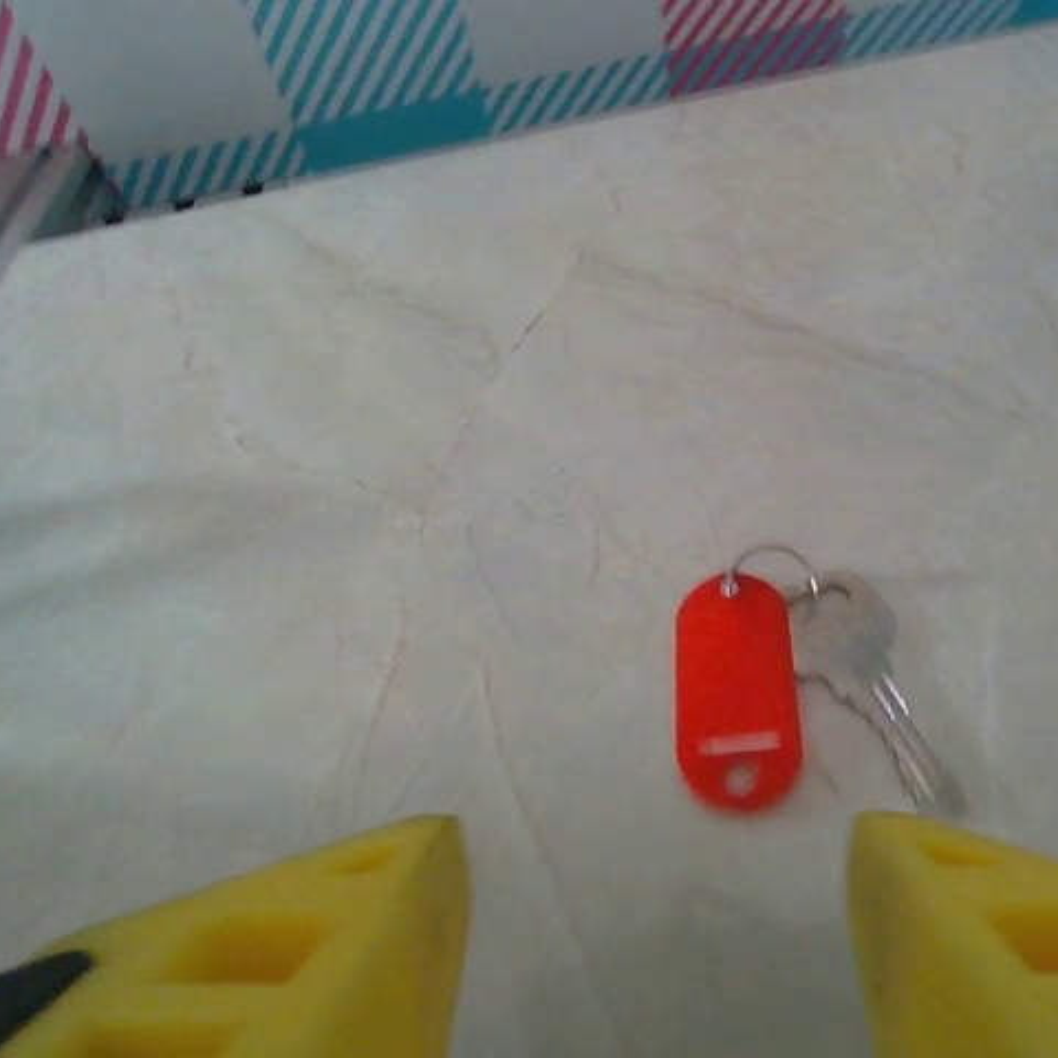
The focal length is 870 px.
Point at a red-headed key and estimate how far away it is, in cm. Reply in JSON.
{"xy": [737, 704], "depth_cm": 15.1}
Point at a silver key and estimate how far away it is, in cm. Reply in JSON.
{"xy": [845, 629], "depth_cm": 16.7}
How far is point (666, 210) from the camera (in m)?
0.277
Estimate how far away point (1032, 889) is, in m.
0.071
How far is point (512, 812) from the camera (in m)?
0.151
